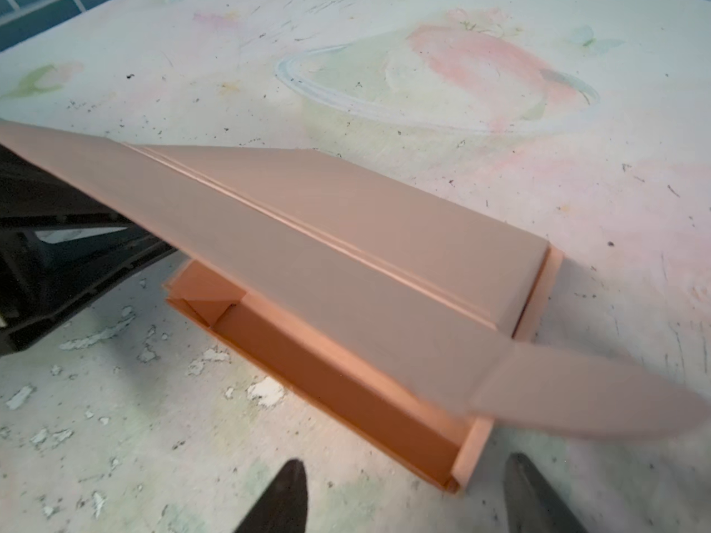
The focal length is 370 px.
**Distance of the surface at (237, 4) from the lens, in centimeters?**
I'd say 44.8 cm.

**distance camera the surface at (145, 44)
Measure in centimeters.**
The surface at (145, 44) sits about 42.3 cm away.

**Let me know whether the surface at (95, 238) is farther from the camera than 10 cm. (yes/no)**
yes

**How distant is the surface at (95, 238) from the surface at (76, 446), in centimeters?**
About 9.7 cm, straight-line.

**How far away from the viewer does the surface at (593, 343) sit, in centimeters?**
17.4 cm, roughly.

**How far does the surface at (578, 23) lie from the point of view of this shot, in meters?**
Close to 0.324 m.

